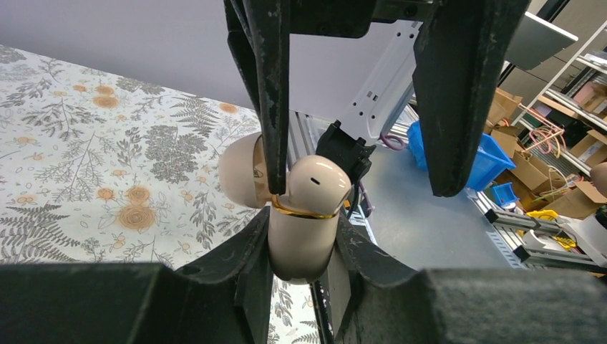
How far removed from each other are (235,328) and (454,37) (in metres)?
0.100

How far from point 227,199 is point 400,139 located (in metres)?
0.586

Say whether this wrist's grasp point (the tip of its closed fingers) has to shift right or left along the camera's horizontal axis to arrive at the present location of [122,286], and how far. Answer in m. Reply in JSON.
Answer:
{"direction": "left", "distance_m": 0.017}

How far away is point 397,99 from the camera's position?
1.403 ft

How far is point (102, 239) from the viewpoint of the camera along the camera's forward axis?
36.3 centimetres

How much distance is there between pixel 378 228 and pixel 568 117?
426.1 cm

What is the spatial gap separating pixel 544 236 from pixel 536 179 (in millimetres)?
2827

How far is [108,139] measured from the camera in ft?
1.602

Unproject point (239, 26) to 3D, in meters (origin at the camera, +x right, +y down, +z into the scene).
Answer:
(-0.027, -0.061, 0.126)

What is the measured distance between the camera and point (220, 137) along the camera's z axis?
0.604 m

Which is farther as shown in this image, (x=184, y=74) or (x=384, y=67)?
(x=184, y=74)

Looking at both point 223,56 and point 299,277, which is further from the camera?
point 223,56

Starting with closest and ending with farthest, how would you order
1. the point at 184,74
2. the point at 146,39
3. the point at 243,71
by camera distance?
the point at 243,71, the point at 146,39, the point at 184,74

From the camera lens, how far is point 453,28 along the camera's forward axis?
9.5 centimetres

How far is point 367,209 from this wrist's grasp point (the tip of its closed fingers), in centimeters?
46.6

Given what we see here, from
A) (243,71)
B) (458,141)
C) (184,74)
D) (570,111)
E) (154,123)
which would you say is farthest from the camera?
(570,111)

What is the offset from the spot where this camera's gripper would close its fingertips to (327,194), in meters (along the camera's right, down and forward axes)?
(0.008, -0.013, -0.064)

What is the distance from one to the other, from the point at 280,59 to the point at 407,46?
38.1cm

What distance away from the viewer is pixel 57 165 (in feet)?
1.367

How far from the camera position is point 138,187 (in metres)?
0.440

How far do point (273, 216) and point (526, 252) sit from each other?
77.9 centimetres

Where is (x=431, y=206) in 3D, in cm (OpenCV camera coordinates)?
(29.2, 7.1, 70.6)

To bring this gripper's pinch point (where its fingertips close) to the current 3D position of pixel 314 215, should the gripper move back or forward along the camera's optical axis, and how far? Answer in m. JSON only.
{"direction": "back", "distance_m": 0.058}

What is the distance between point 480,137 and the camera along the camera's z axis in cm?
8.7

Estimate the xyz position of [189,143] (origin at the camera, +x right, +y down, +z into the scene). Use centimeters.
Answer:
(-20.9, -5.7, 55.5)

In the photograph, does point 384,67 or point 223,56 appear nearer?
point 384,67

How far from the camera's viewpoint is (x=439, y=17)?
0.105m
